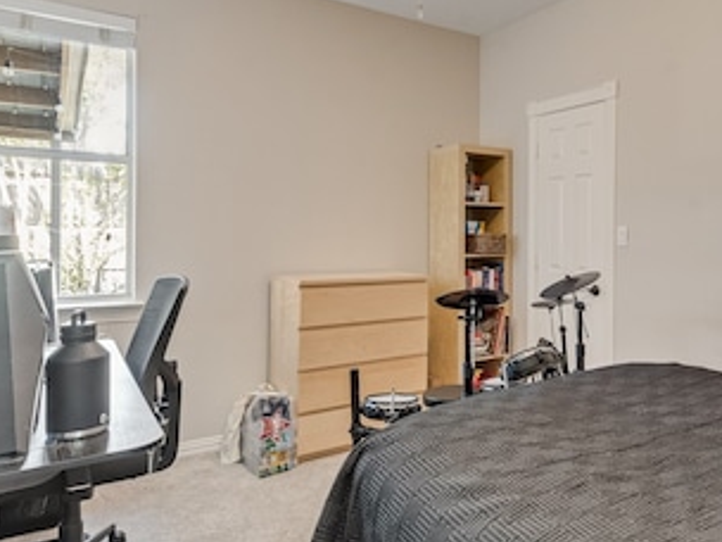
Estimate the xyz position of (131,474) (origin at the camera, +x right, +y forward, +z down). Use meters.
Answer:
(-0.70, 2.25, 0.65)

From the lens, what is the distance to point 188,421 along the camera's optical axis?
11.9 feet

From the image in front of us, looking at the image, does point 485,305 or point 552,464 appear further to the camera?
point 485,305

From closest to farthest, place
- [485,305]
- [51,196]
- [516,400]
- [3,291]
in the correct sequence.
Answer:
[3,291], [516,400], [485,305], [51,196]

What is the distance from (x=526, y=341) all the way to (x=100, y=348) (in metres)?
3.07

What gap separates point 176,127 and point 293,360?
1.40 meters

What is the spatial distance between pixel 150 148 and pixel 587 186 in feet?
7.87

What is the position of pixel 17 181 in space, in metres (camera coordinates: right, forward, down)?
(-1.59, 3.41, -0.45)

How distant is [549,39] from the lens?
11.9 ft

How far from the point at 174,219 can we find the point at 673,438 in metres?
2.84

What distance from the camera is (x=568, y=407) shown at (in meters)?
1.71

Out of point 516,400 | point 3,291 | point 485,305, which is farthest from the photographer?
point 485,305

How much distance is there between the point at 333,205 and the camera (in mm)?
3949

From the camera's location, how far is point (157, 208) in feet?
11.6

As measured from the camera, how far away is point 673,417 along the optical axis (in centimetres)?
158

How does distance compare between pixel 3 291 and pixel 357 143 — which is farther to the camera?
pixel 357 143

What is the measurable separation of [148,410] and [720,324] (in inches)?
93.5

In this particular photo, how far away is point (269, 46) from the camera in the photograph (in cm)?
371

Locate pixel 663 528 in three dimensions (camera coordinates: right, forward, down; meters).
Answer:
(0.53, 0.99, 0.45)

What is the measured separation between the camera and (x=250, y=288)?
12.3ft

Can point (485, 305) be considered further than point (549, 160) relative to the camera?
No

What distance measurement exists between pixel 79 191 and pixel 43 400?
2201 mm

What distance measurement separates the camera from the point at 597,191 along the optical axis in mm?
3312
